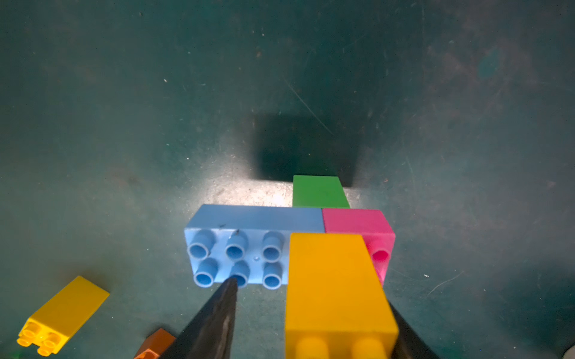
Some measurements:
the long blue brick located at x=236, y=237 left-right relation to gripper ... left
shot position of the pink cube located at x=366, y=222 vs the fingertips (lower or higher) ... higher
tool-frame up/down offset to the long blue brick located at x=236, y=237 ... up: 0.03 m
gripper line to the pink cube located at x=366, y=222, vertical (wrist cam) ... up: 0.03 m
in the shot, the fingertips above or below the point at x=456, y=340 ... above
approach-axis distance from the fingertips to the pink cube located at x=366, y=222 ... 0.01 m
